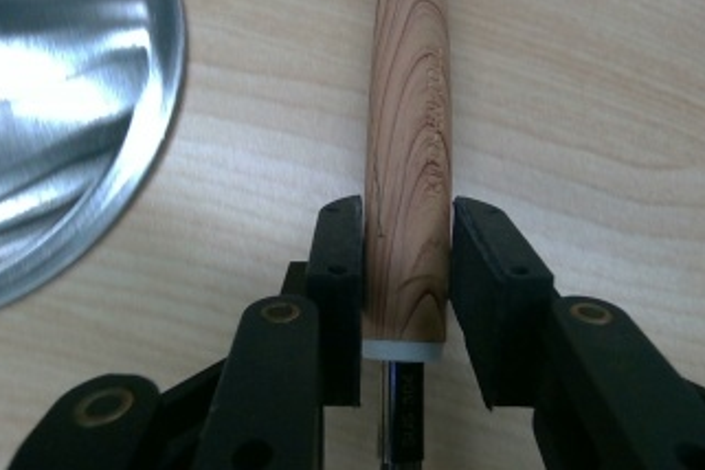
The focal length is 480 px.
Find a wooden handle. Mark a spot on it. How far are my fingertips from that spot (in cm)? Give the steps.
Where the fingertips would meet: pixel (405, 234), depth ≈ 11.2 cm
Wooden handle: pixel (409, 141), depth ≈ 9.3 cm
Forward = object depth - fingertip depth = 9.3 - 11.2 = -1.9 cm
Right of the fingertips ≈ -0.1 cm
Down from the fingertips ≈ -1.9 cm
Total distance = √(forward² + right² + down²) = √((-1.9)² + (-0.1)² + (-1.9)²) = 2.7 cm
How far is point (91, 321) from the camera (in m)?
0.12
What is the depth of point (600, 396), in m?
0.05
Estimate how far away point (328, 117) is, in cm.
13.3
